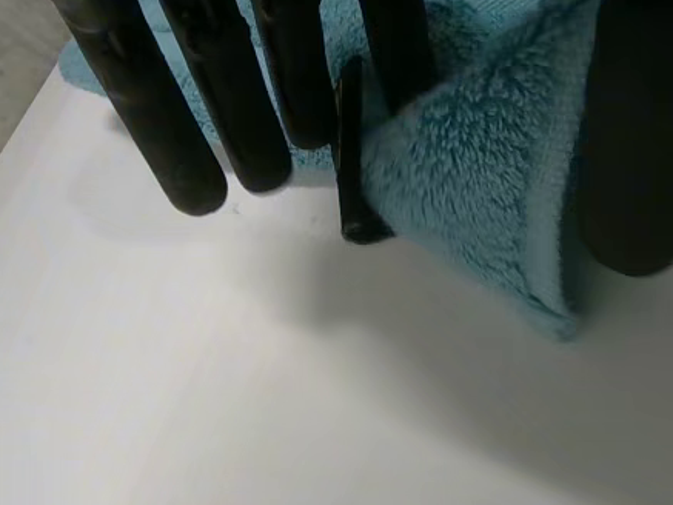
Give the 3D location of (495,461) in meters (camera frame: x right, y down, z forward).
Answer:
(0.045, 0.059, 0.168)

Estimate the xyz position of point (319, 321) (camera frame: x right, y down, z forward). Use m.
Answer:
(-0.006, 0.025, 0.226)

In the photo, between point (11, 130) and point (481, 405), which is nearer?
point (481, 405)

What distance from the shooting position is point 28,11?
652mm

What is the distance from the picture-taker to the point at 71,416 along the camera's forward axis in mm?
289

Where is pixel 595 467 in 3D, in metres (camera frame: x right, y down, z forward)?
(0.067, 0.056, 0.153)

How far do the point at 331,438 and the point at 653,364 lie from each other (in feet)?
0.333

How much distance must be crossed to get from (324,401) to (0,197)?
44.2cm

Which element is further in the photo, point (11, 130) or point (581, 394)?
point (11, 130)

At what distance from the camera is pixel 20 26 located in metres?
0.650

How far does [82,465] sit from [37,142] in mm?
365

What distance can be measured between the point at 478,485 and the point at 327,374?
66 millimetres

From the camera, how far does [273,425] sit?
0.706 feet

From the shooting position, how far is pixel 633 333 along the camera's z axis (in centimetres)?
16.3

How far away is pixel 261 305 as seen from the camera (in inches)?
9.72

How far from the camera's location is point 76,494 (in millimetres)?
262

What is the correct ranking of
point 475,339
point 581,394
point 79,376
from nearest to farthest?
point 581,394
point 475,339
point 79,376

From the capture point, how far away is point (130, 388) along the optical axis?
0.892ft

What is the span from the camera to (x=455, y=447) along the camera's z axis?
17.6 cm

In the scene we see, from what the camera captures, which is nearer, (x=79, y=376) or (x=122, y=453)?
(x=122, y=453)

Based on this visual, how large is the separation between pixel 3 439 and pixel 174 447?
0.434ft

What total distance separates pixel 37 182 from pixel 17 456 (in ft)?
0.761

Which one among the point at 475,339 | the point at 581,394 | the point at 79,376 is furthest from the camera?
the point at 79,376
